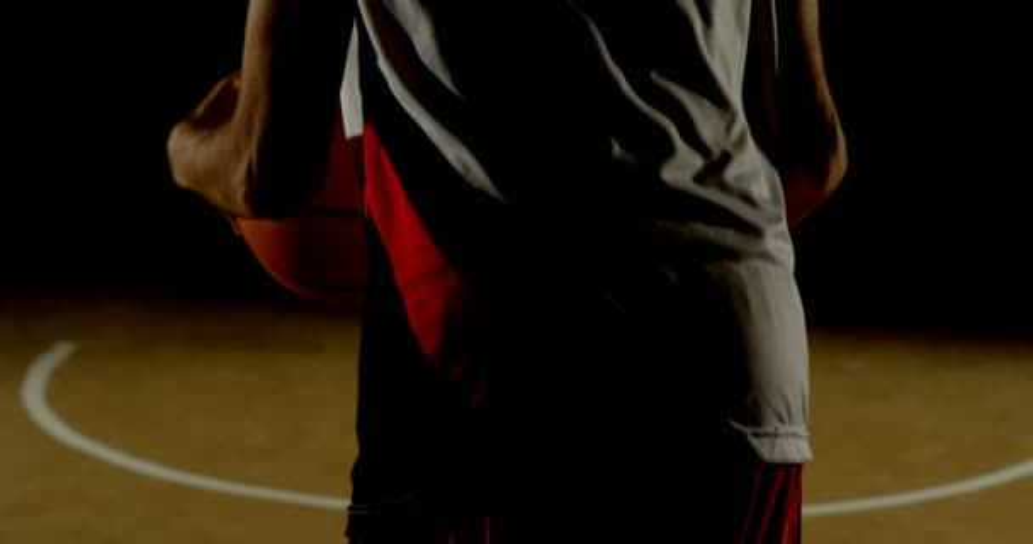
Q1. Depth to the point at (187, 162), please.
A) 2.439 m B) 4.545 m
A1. A)

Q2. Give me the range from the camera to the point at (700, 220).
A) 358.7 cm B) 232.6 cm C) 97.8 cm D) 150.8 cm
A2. B)

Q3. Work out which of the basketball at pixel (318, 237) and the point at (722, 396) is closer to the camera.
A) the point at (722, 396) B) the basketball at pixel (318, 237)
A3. A)

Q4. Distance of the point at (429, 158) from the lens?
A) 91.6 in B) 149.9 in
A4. A)

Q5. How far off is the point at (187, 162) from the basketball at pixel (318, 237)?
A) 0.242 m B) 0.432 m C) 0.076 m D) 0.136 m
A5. B)

